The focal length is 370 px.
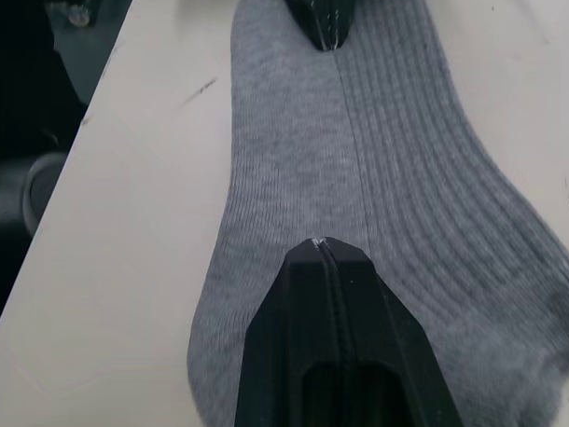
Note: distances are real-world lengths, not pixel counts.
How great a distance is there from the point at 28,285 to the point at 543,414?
0.13 m

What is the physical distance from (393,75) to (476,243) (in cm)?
6.9

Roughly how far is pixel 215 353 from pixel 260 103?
0.268 ft

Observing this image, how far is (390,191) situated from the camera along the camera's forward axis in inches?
4.13

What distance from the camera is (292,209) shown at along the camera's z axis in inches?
4.13

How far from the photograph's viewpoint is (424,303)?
85 mm

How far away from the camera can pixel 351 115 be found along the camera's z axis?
12.0 centimetres

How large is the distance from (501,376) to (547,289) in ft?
0.08

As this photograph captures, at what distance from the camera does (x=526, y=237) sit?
0.09 meters

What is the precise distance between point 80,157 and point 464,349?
0.431 ft

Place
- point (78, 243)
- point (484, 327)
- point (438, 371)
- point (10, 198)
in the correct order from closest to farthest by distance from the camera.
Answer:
point (438, 371) → point (484, 327) → point (78, 243) → point (10, 198)

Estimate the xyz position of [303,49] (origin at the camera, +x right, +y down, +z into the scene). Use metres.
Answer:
(0.007, -0.062, 0.137)

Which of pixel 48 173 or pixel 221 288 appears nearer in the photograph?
pixel 221 288

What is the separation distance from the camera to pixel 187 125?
0.430ft

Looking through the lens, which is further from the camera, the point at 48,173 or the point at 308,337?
the point at 48,173

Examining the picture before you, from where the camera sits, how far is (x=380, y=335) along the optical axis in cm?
6.1

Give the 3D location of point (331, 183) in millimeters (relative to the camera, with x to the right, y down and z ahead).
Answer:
(14, -9, 108)

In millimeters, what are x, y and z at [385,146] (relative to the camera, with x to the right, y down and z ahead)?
(32, -21, 113)

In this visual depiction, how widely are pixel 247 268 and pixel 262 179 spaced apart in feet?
0.09

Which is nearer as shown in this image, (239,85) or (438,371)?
(438,371)

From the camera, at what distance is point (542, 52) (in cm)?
13.7

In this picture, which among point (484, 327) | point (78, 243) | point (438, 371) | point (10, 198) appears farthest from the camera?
point (10, 198)

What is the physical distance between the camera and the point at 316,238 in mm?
99
